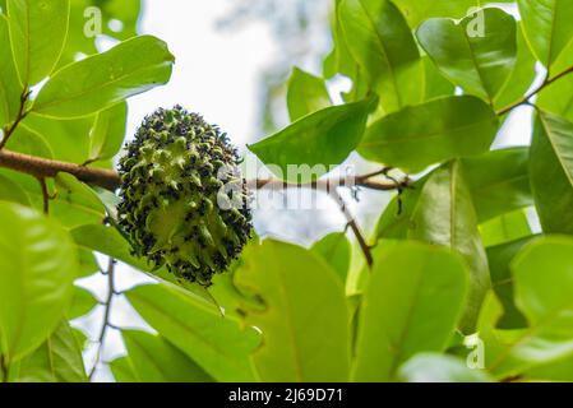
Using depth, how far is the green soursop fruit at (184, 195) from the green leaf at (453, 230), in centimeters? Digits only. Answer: 16.2
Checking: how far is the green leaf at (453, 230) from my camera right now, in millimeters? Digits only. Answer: 704
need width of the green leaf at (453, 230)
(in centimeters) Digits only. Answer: 4.1
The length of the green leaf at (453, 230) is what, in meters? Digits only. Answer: 0.100
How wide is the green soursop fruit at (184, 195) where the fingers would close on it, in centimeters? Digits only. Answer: 7.6
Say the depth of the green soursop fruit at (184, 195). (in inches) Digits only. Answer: 27.0
